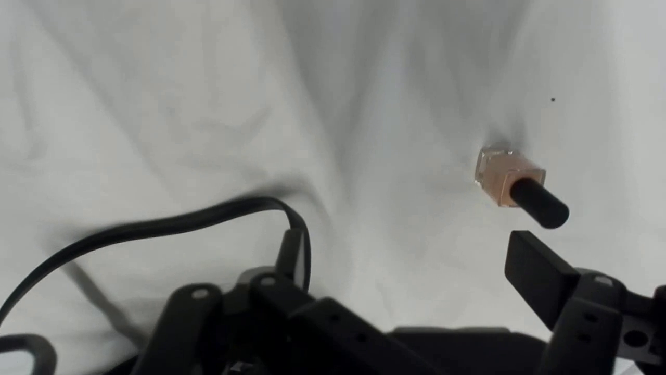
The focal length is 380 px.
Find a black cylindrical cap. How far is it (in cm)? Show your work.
Position in the image: (533, 198)
Endpoints: (514, 182), (563, 223)
Size in the image = √((563 − 514)² + (223 − 182)²) = 64 px
Physical size ≈ 3.8 cm
Distance = focal length × physical size / size in the image = 380 × 3.8 / 64 = 22.6 cm
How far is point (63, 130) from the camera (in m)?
0.264
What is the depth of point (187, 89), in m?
0.255
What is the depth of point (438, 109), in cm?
26.5
